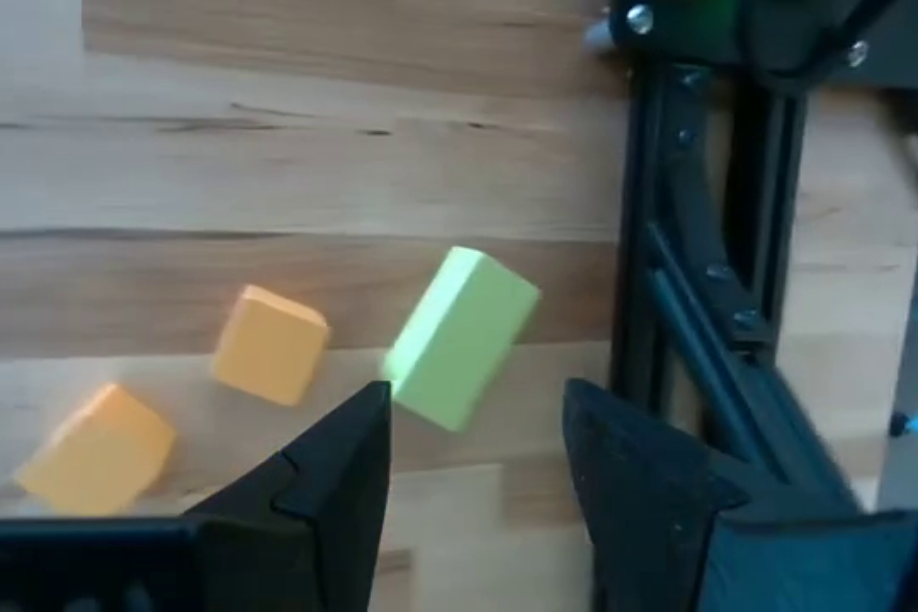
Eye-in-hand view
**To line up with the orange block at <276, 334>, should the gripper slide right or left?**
left

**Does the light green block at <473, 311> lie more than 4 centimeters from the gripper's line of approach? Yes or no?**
no

